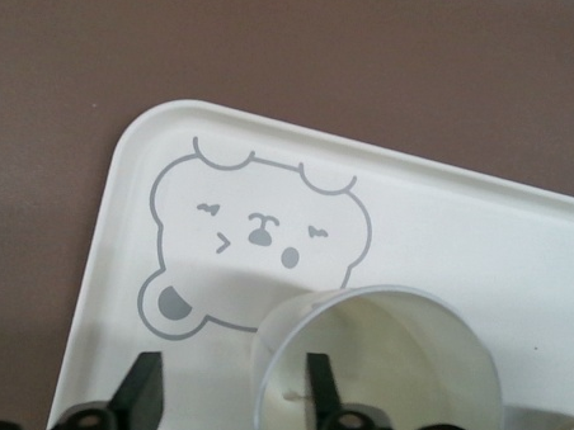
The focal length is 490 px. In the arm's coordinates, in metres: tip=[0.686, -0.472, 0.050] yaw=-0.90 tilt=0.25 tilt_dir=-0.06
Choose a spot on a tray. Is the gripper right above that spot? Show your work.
Tray: at (235, 212)
Where the gripper would land: (219, 364)
Offset right in the image ≈ 0.008 m
Offset up in the image ≈ 0.066 m
Image right, in the arm's axes = (cos(yaw), sin(yaw)) = (cos(-0.90), sin(-0.90)) = (0.622, -0.783)
Image up, in the arm's axes = (-sin(yaw), cos(yaw)) = (0.783, 0.622)
Move = offset right × image right + offset up × image up = 0.008 × (0.622, -0.783) + 0.066 × (0.783, 0.622) = (0.057, 0.035) m
New position = tip + move = (0.686, -0.472) + (0.057, 0.035) = (0.743, -0.437) m
Distance to move = √(0.057² + 0.035²) = 0.067 m
Lined up (within 0.02 m)? 0.067 ≥ 0.02, so no
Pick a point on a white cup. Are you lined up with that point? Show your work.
White cup: at (407, 358)
Where the gripper would land: (219, 364)
Offset right in the image ≈ 0.080 m
Offset up in the image ≈ 0.001 m
Image right, in the arm's axes = (cos(yaw), sin(yaw)) = (cos(-0.90), sin(-0.90)) = (0.622, -0.783)
Image up, in the arm's axes = (-sin(yaw), cos(yaw)) = (0.783, 0.622)
Move = offset right × image right + offset up × image up = 0.080 × (0.622, -0.783) + 0.001 × (0.783, 0.622) = (0.051, -0.062) m
New position = tip + move = (0.686, -0.472) + (0.051, -0.062) = (0.737, -0.534) m
Distance to move = √(0.051² + (-0.062)²) = 0.080 m
Lined up (within 0.02 m)? 0.080 ≥ 0.02, so no
